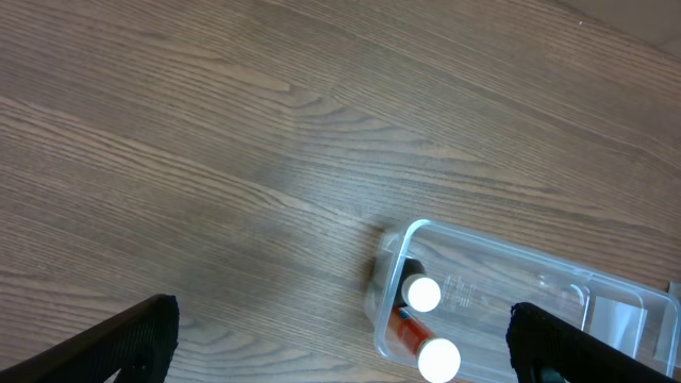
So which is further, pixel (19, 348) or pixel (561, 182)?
pixel (561, 182)
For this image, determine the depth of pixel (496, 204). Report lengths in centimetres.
44.1
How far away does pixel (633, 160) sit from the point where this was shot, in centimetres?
48.3
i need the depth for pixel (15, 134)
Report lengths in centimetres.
35.0
